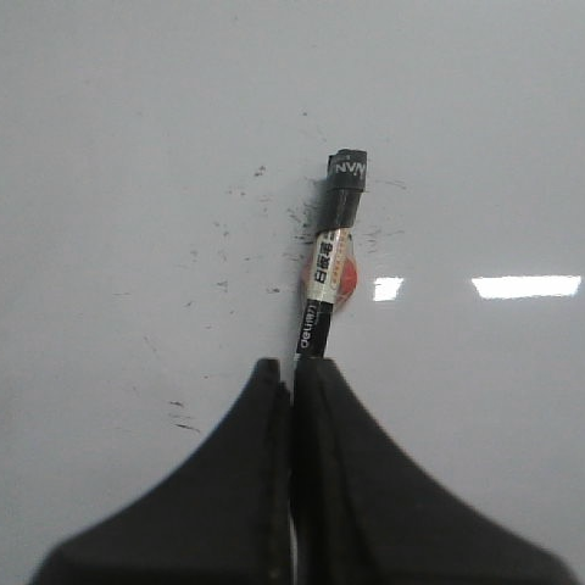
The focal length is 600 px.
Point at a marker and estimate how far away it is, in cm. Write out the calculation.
Location: (347, 167)
Endpoints: (314, 252), (346, 258)
Span in pixels = √((346 - 314)² + (258 - 252)²) = 33 px
Physical span ≈ 1.7 cm
Distance = focal length × physical span / span in pixels = 600 × 1.7 / 33 = 30.9 cm
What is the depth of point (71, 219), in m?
0.34
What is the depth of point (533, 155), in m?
0.33
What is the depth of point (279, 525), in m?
0.07
